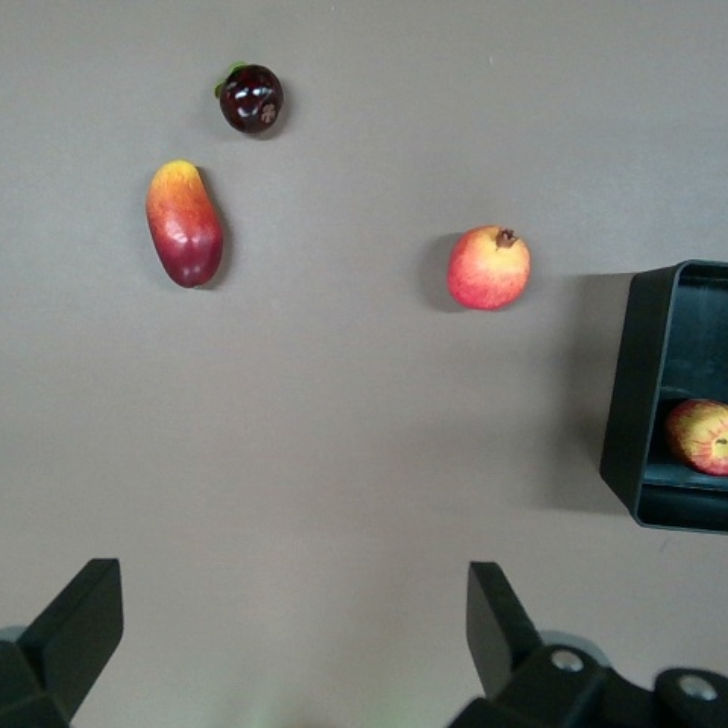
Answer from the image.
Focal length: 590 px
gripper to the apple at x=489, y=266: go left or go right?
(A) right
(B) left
(A) right

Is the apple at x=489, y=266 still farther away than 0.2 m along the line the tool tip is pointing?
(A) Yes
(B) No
(A) Yes

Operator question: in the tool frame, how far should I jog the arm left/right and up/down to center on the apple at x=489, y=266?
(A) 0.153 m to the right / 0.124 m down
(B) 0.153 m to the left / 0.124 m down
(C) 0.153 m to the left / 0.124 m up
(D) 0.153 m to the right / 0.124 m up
(D) 0.153 m to the right / 0.124 m up

